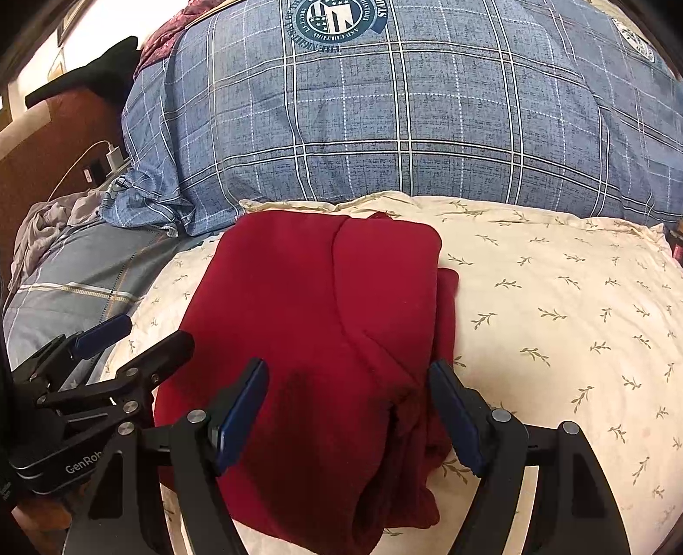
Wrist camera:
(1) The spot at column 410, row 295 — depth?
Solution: Around 0.146 meters.
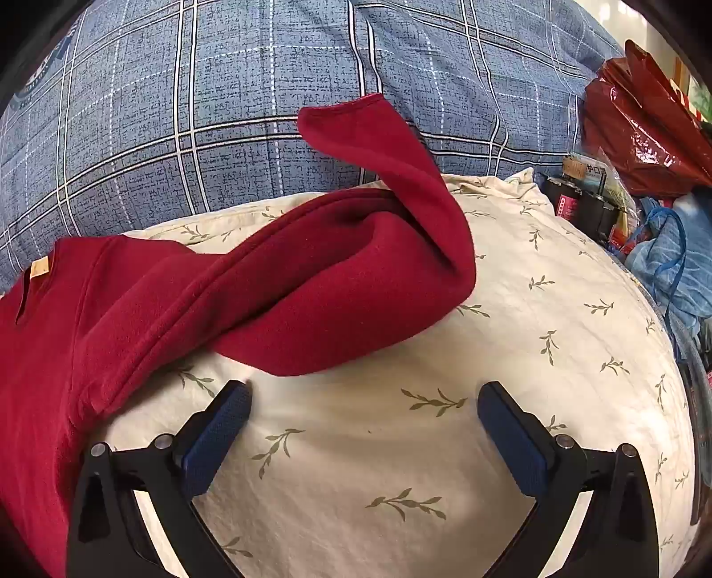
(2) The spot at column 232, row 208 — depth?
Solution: Around 0.197 meters.
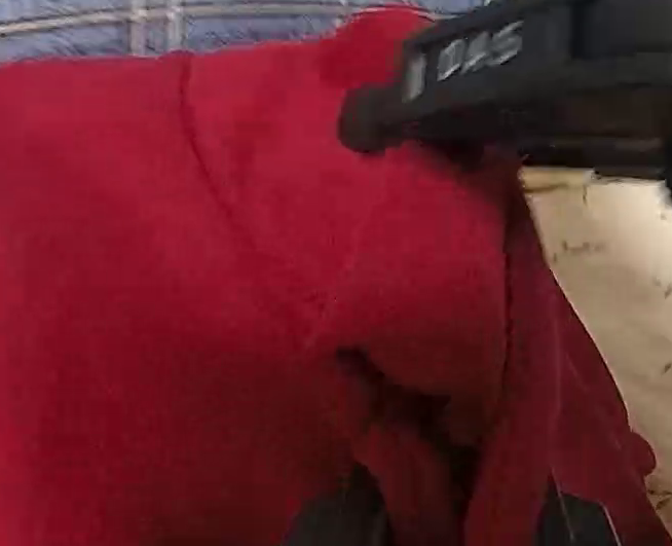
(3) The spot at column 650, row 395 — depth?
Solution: Around 0.213 meters.
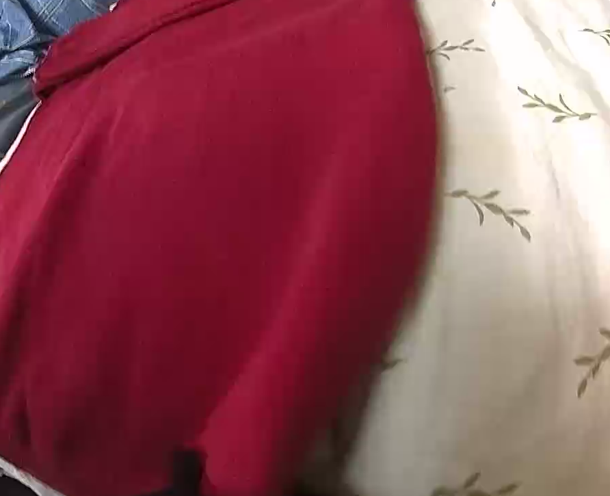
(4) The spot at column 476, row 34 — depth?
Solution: Around 0.163 meters.
